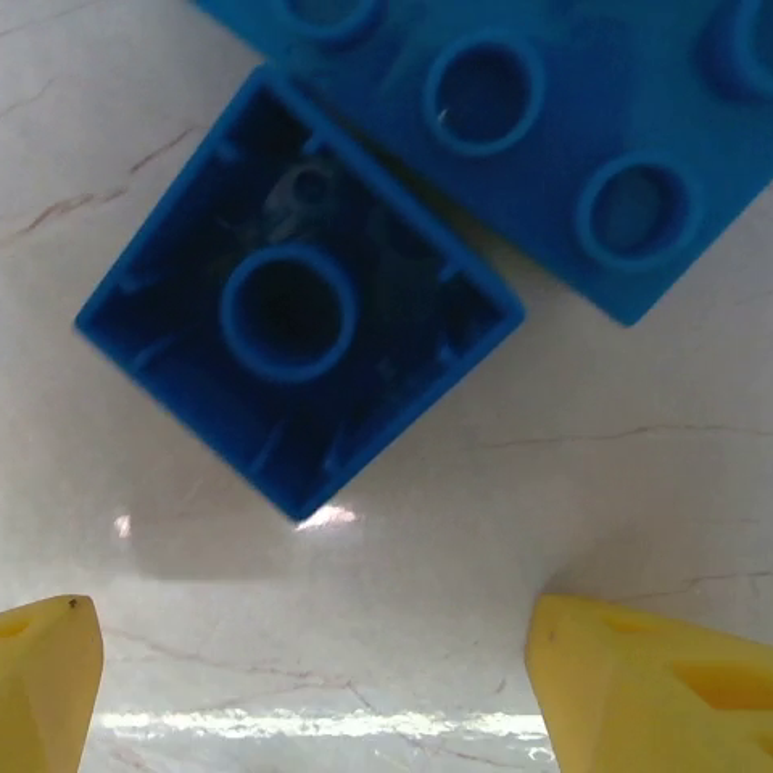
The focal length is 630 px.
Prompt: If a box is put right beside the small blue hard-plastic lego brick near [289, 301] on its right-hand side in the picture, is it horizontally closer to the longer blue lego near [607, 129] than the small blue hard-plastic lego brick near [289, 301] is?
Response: yes

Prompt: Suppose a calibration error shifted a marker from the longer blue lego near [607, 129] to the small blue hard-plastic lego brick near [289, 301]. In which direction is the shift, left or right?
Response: left

